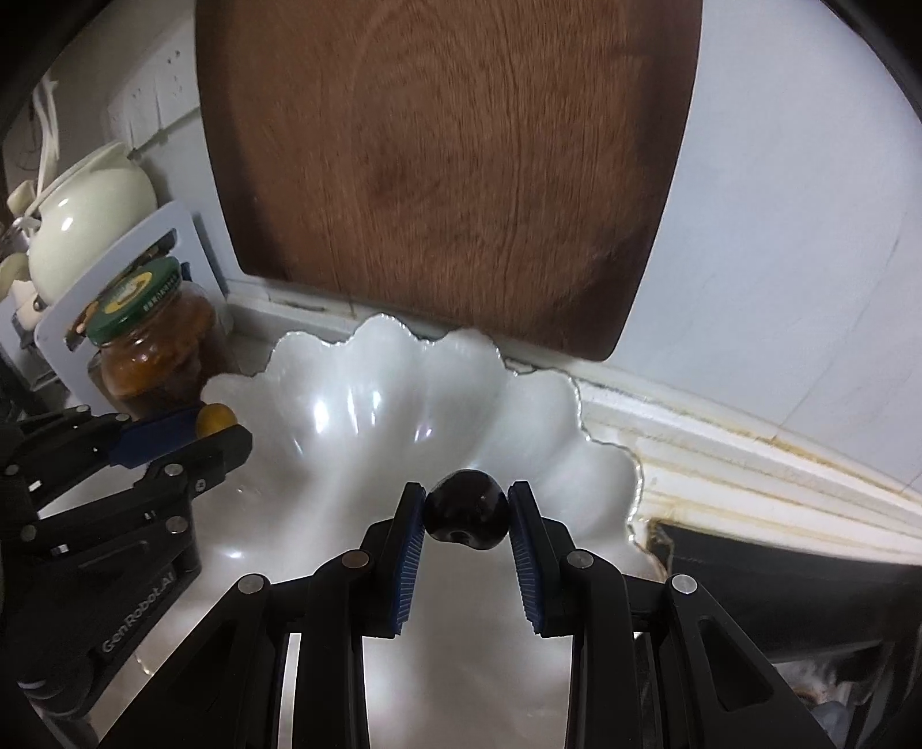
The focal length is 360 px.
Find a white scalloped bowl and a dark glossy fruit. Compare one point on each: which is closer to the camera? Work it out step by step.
White scalloped bowl: at (376, 412), depth ~ 23.6 cm
Dark glossy fruit: at (465, 510), depth ~ 10.5 cm
Comparison: 10.5 < 23.6
Closer to the camera: dark glossy fruit
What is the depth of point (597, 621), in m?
0.052
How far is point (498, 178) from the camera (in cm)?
12.1
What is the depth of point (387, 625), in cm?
6.1
